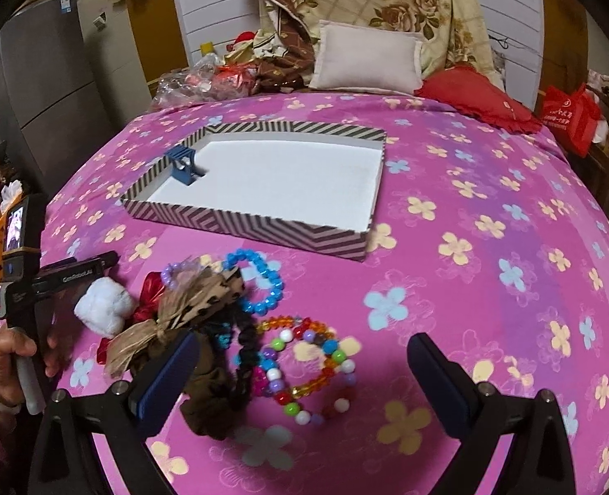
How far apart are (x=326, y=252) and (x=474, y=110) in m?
0.658

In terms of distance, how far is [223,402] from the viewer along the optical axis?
13.3 centimetres

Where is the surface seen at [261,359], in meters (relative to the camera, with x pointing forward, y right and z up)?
(0.164, -0.031, -0.079)

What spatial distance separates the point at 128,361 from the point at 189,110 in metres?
0.848

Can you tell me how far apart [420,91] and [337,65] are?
31.0 cm

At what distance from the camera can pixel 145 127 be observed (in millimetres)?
618

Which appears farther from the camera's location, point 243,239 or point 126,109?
point 126,109

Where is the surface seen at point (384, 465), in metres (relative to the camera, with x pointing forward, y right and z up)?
(0.111, 0.052, -0.138)

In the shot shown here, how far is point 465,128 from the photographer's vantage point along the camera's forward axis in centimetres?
44.8

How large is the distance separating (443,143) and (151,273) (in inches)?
19.30

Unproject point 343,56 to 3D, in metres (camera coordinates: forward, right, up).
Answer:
(0.733, 0.147, 0.711)

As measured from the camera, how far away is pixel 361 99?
552 millimetres

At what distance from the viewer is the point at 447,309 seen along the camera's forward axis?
0.597 ft

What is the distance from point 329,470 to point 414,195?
0.955ft

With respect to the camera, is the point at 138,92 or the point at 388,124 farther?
the point at 138,92

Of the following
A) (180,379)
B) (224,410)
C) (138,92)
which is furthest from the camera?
(138,92)

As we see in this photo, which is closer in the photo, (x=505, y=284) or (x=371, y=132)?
(x=505, y=284)

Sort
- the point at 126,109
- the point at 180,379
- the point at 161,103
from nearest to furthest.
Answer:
the point at 180,379
the point at 161,103
the point at 126,109

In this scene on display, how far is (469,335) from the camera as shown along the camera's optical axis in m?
0.163

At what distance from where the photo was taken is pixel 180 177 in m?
0.350

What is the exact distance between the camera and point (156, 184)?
34.5 centimetres

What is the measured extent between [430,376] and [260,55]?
1.089 meters

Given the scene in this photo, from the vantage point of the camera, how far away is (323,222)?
259 millimetres
